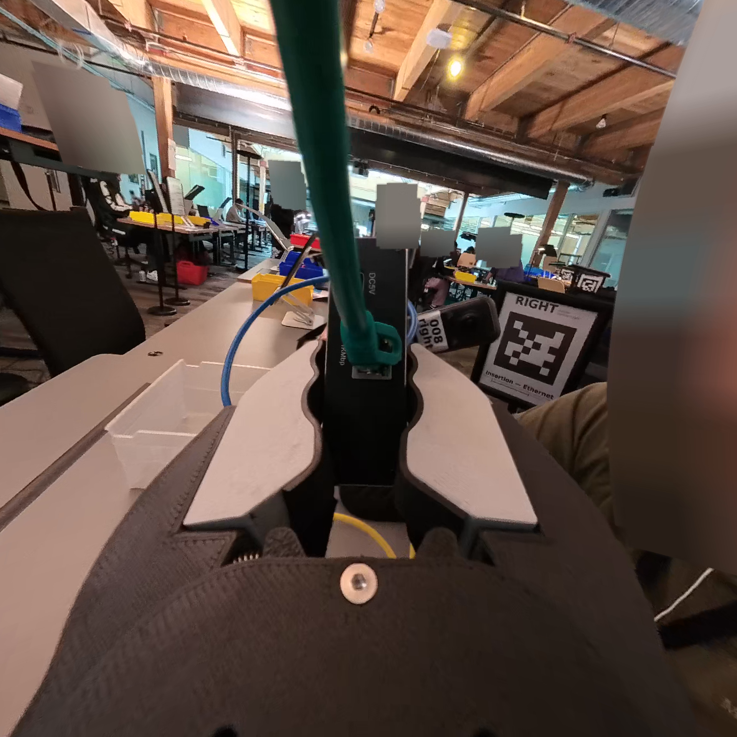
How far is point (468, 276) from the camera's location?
14.661 ft

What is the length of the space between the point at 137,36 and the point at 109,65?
2.288 ft

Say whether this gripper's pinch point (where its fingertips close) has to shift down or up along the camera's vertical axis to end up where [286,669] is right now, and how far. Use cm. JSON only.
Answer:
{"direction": "down", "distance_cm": 4.9}

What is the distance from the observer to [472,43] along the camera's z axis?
150.78 inches

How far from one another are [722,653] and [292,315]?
1377 millimetres

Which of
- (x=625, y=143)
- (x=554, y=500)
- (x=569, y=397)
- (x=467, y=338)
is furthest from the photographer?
(x=625, y=143)

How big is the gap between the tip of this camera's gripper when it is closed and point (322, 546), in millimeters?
278

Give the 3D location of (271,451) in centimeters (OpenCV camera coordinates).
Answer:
(-2.4, 2.1, 7.8)

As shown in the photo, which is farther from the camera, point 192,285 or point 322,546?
point 192,285

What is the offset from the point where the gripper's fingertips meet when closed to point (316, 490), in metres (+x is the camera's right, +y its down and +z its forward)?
(-0.012, 0.038, -0.072)

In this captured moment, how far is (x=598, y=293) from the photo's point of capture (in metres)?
2.275

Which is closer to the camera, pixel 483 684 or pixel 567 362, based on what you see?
pixel 483 684

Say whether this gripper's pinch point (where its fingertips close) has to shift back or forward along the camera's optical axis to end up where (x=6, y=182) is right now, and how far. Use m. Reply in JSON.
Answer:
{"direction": "forward", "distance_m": 3.547}

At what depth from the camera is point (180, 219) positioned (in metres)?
4.020

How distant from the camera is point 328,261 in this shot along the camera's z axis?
6.8cm

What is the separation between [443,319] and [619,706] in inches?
11.06

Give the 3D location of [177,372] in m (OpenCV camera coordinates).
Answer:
(-0.324, 0.007, 0.526)

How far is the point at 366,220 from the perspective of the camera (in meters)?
4.827

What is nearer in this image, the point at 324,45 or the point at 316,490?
the point at 324,45

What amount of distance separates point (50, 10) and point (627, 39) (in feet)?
19.698

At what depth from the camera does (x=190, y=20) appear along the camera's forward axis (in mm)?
4477

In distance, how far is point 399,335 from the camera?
0.331 ft

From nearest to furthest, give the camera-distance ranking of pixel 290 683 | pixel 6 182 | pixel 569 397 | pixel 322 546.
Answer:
pixel 290 683 < pixel 322 546 < pixel 569 397 < pixel 6 182

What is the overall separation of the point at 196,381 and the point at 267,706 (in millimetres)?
595

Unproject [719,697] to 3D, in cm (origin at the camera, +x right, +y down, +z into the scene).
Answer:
(27.8, 26.1, 24.5)

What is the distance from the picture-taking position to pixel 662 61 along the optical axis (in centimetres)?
314.0

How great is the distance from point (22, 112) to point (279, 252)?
3204mm
